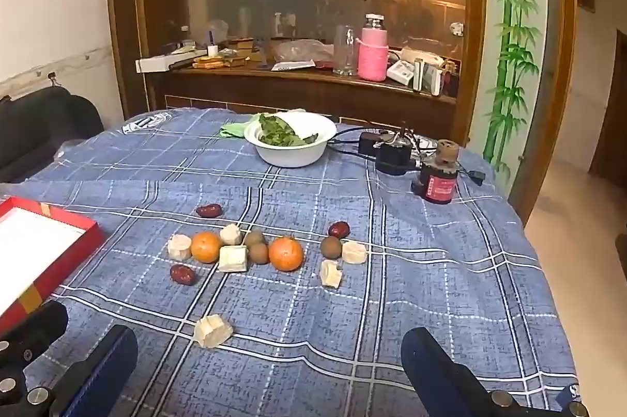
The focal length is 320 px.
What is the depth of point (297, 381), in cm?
22.1
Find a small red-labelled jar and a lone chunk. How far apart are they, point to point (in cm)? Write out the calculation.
Small red-labelled jar: pixel (438, 180), depth ~ 39.6 cm
Lone chunk: pixel (212, 331), depth ~ 23.6 cm
Gap in the image plane ~ 32.2 cm
Depth gap = 39.6 - 23.6 = 16.0 cm
Total distance = sqrt(gap in the image plane**2 + depth gap**2) = sqrt(32.2**2 + 16.0**2) = 36.0 cm
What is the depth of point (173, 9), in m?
1.076
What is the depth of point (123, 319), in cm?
27.0
